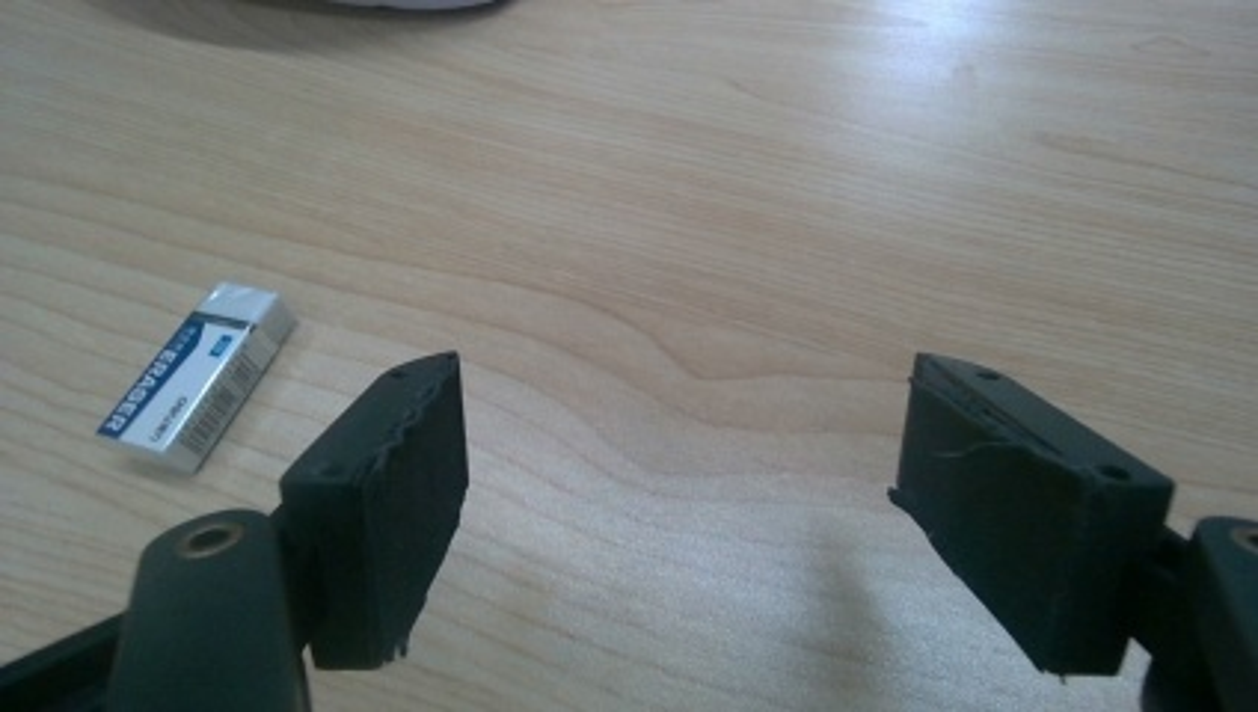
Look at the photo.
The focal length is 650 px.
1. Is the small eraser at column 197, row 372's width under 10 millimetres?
no
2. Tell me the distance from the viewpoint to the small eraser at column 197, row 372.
I'd estimate 13.9 centimetres.
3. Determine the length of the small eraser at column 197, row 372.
Roughly 4.3 centimetres.
